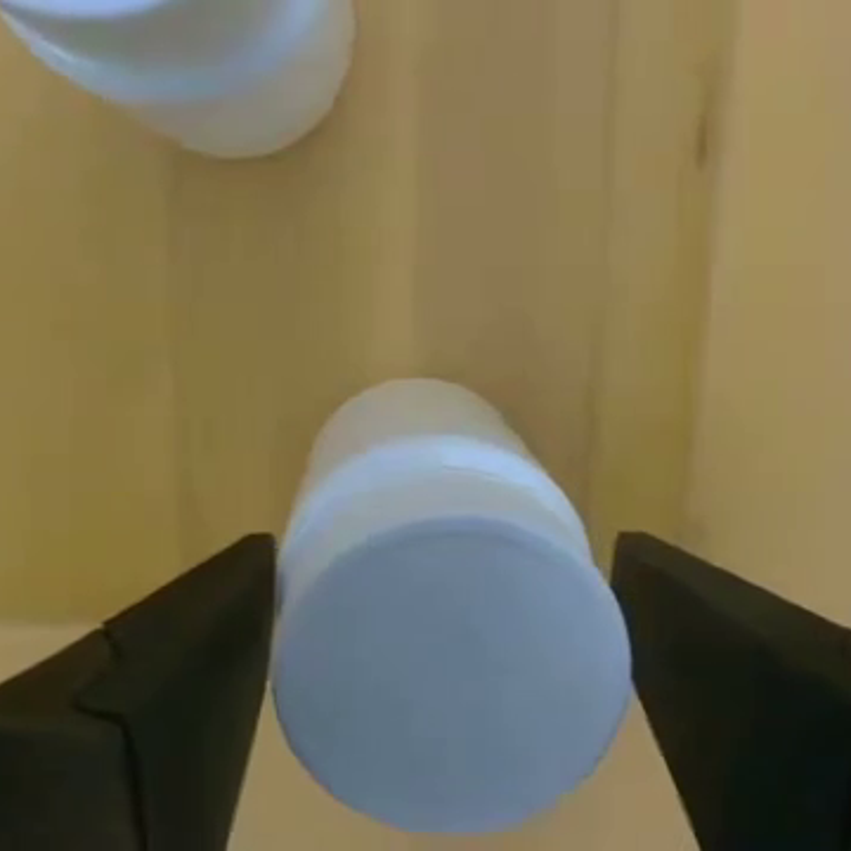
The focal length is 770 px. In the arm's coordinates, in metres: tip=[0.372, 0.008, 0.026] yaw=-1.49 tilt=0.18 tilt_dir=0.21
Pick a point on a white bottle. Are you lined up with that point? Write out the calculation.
White bottle: at (443, 601)
Where the gripper would land: (450, 562)
Offset right in the picture ≈ -0.003 m
Offset up in the picture ≈ 0.008 m (as if seen from straight overhead; perspective puts the point's pixel below the landing spot)
Picture right, in the arm's axes = (cos(yaw), sin(yaw)) = (cos(-1.49), sin(-1.49)) = (0.081, -0.997)
Picture up, in the arm's axes = (-sin(yaw), cos(yaw)) = (0.997, 0.081)
Move = offset right × picture right + offset up × picture up = -0.003 × (0.081, -0.997) + 0.008 × (0.997, 0.081) = (0.008, 0.004) m
Target = tip + move = (0.372, 0.008) + (0.008, 0.004) = (0.380, 0.012) m
Length of the move = √(0.008² + 0.004²) = 0.009 m
Lined up (within 0.02 m)? 0.009 < 0.02, so yes
